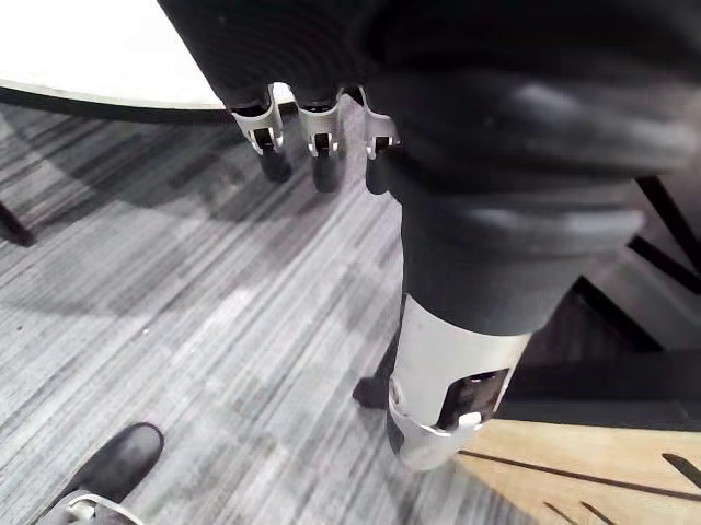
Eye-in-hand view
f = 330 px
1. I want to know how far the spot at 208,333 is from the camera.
607 mm
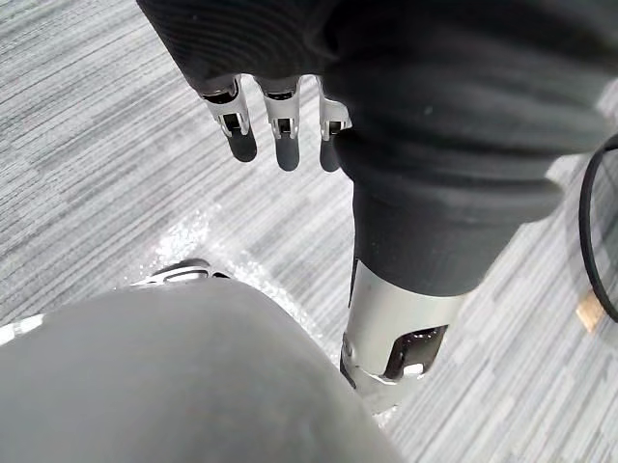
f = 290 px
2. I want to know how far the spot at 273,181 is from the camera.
553 mm
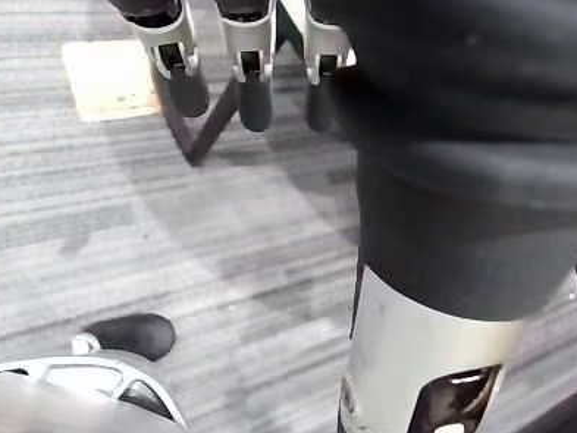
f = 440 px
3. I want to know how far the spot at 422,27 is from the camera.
52 mm
